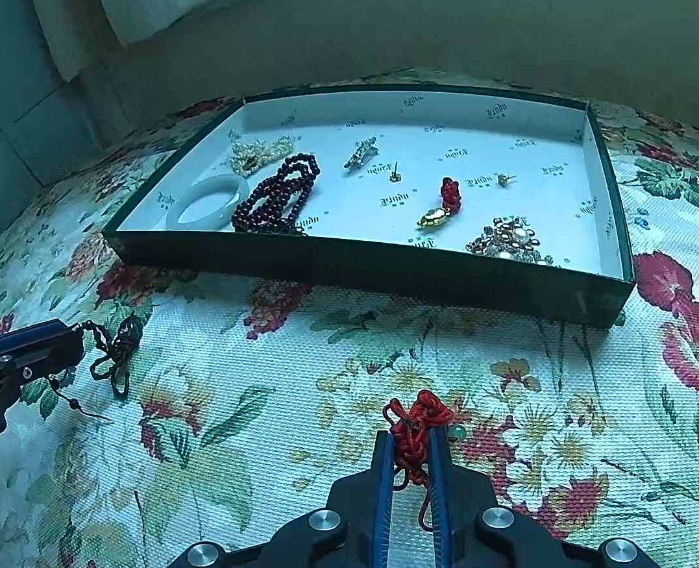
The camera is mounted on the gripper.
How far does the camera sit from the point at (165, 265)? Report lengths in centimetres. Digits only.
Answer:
26.1
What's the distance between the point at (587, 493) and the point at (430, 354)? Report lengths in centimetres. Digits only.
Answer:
9.3
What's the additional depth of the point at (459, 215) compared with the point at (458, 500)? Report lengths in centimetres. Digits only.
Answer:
16.0
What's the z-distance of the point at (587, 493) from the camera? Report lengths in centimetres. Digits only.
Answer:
11.8
